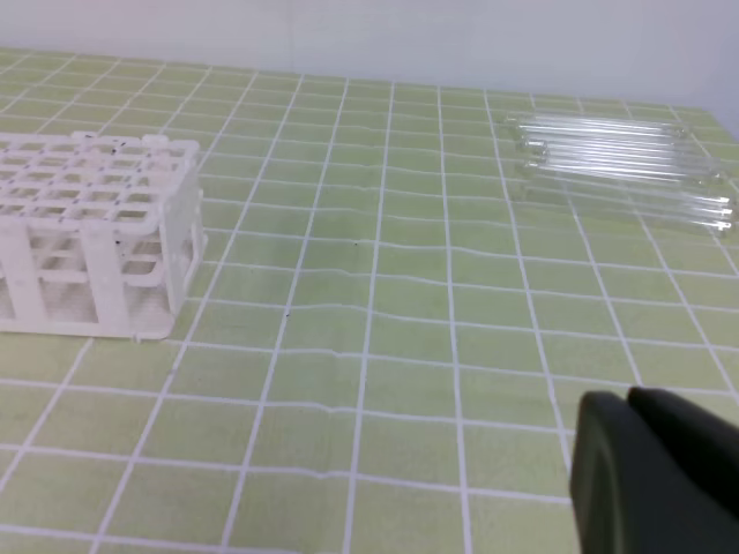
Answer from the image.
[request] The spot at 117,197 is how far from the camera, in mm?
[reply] 344 mm.
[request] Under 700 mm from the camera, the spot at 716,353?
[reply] Yes.
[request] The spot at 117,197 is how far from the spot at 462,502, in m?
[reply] 0.215 m.
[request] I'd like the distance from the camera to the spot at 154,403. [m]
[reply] 0.321 m.
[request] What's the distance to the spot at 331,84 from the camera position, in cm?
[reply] 71.0 cm.
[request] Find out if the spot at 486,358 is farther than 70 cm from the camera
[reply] No.
